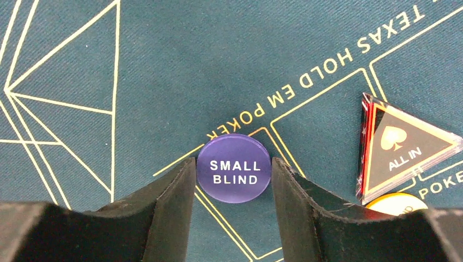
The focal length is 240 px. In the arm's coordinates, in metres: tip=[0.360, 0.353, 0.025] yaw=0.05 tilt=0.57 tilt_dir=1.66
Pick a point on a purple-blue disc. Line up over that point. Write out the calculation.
Purple-blue disc: pixel (233, 165)
Where the gripper would land: (232, 176)
Error right in the picture ≈ 0.000 m
Error up in the picture ≈ 0.010 m
Picture right, in the arm's axes = (cos(yaw), sin(yaw)) = (cos(0.05), sin(0.05)) = (0.999, 0.050)
Picture up, in the arm's axes = (-sin(yaw), cos(yaw)) = (-0.050, 0.999)
Move = error right · picture right + error up · picture up = 0.000 · (0.999, 0.050) + 0.010 · (-0.050, 0.999) = (-0.001, 0.010) m
Goal = tip + move = (0.360, 0.353) + (-0.001, 0.010) = (0.359, 0.363) m
Length of the move = √((-0.001)² + 0.010²) = 0.010 m
Already lined up (within 0.02 m)? 0.010 < 0.02, so yes
